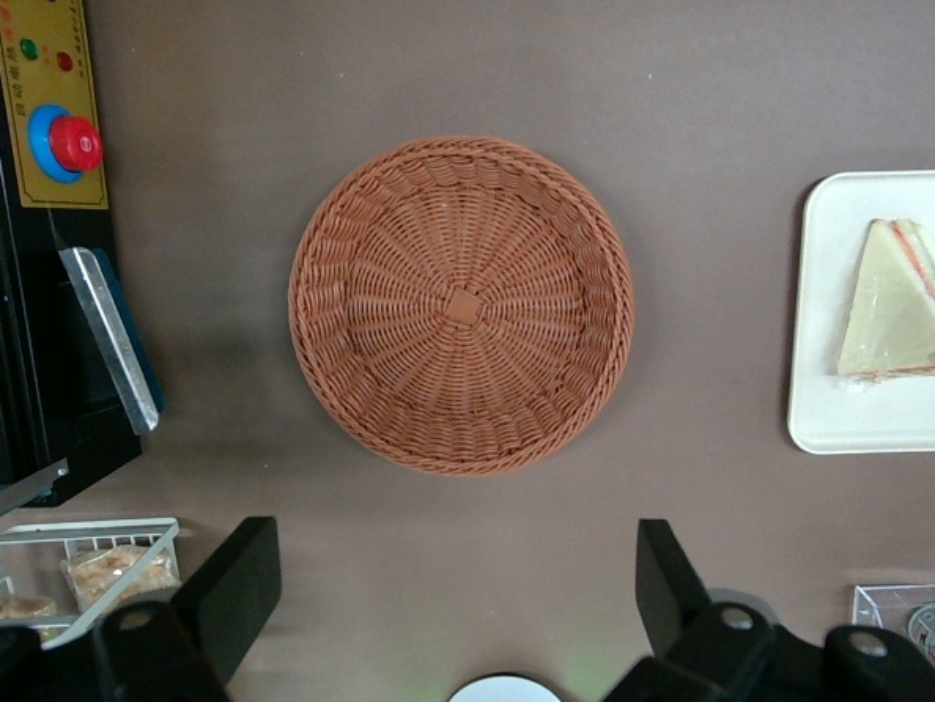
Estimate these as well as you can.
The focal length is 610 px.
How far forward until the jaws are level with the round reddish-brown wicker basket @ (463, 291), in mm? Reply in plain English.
Along where the gripper points, the separation between its tips and the round reddish-brown wicker basket @ (463, 291) is 399 millimeters.

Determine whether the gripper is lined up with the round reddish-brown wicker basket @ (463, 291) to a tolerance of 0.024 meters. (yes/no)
no

